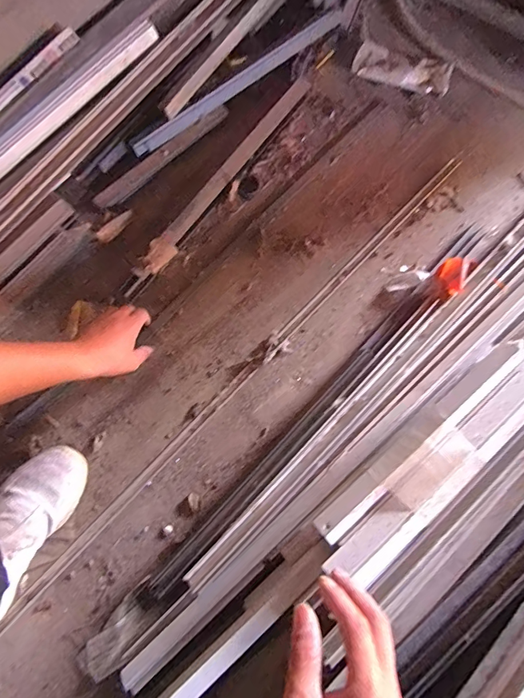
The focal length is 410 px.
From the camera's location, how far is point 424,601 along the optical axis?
52.1 cm

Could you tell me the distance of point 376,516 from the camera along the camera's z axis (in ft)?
1.706

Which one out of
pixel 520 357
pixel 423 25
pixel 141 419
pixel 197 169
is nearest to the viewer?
pixel 520 357

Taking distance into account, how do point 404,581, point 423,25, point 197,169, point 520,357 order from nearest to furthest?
point 404,581 < point 520,357 < point 197,169 < point 423,25

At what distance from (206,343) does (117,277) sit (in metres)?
0.209

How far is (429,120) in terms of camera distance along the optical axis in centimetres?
80.4

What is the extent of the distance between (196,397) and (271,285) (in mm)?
230

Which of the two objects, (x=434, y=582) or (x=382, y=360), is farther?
(x=382, y=360)

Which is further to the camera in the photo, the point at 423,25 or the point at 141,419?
the point at 423,25

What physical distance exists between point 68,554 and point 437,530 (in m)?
0.535

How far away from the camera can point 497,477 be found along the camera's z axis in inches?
21.60

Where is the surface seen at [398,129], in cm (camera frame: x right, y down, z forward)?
(26.4, -42.4, 80.1)

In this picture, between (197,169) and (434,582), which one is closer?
(434,582)

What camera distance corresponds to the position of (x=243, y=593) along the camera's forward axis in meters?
0.590

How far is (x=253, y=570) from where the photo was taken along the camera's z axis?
23.08 inches

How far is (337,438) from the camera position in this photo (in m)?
0.636

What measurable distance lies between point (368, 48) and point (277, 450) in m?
0.787

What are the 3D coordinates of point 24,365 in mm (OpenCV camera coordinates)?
(-265, 19, 462)

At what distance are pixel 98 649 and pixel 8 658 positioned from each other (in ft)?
0.431

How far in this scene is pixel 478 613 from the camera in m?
0.507

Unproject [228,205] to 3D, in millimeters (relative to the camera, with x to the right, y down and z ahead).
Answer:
(-60, -257, 741)

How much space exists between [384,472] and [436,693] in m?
0.262

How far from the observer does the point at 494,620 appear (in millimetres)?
506
